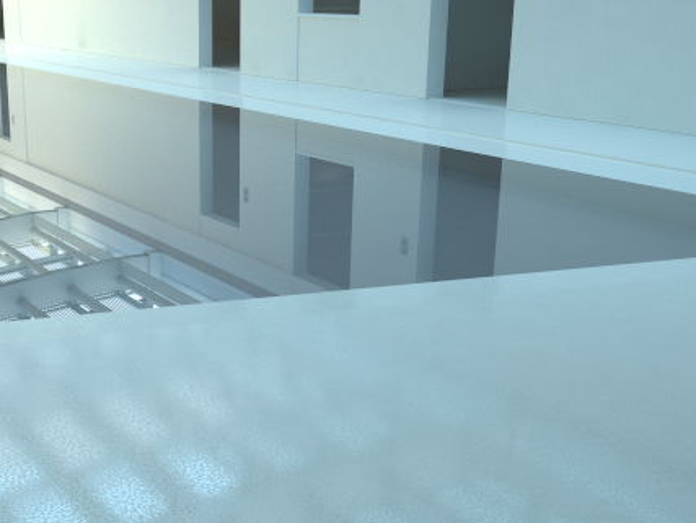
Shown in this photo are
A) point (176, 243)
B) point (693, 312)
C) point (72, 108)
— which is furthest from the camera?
point (72, 108)

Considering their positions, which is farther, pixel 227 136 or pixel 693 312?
pixel 227 136

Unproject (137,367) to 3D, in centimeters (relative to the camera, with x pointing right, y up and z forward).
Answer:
(-80, -39, 547)

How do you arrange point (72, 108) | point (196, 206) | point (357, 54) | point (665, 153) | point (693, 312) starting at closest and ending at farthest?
point (693, 312) → point (196, 206) → point (665, 153) → point (72, 108) → point (357, 54)

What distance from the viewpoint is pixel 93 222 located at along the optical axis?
30.2 ft

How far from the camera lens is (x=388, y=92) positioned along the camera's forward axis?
18.9 meters

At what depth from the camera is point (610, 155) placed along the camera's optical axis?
12.4 meters

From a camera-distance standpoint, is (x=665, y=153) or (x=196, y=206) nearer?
(x=196, y=206)

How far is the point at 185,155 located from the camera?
1280 centimetres

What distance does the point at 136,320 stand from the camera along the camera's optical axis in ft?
21.0

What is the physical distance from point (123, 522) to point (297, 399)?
1337 millimetres

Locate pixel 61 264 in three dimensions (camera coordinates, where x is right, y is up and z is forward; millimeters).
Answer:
(-1545, -1, 7778)

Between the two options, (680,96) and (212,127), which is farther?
(212,127)

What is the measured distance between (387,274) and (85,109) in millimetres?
10492

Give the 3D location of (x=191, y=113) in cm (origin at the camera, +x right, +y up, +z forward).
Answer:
(-180, 165, 1689)

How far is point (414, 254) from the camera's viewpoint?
8.14 meters

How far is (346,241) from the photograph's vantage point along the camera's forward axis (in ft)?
28.0

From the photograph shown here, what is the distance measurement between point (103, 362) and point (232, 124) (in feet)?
33.3

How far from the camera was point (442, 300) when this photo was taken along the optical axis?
6.74 m

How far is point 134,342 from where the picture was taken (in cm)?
586

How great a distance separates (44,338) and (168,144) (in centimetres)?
781

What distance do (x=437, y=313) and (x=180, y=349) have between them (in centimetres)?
128

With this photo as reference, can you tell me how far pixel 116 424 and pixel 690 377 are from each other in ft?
7.05
